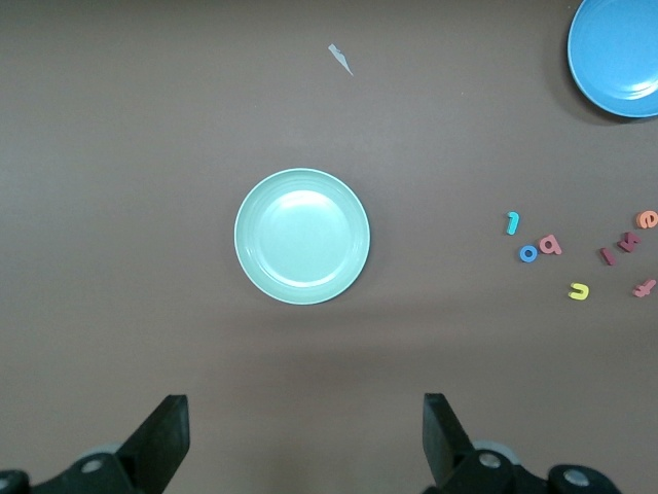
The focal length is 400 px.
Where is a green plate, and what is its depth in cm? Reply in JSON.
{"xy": [300, 237], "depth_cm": 59.7}
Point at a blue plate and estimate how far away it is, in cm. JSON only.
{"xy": [617, 53], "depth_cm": 55.0}
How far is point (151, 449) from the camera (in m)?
0.12
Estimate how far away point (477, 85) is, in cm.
56.9
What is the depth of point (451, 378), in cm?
61.1
